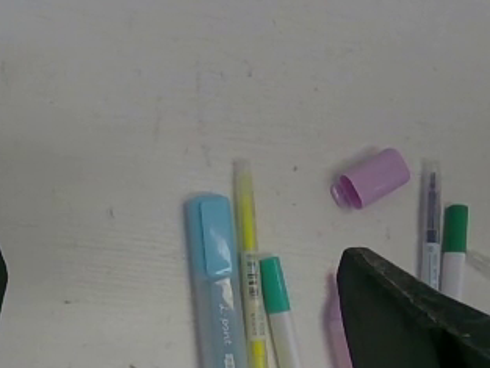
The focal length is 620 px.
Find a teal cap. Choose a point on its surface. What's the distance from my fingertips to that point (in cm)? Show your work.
Where the fingertips would meet: at (168, 259), depth ≈ 14.9 cm
Teal cap: at (273, 282), depth ≈ 33.8 cm
Forward = object depth − fingertip depth = 33.8 − 14.9 = 18.9 cm
Right of the fingertips ≈ 5.1 cm
Down from the fingertips ≈ 3.4 cm
Total distance = √(forward² + right² + down²) = √(18.9² + 5.1² + 3.4²) = 19.9 cm
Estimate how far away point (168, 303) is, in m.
0.329
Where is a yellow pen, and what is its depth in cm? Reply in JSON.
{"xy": [255, 324], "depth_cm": 33.1}
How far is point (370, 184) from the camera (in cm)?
35.5
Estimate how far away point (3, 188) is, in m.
0.322
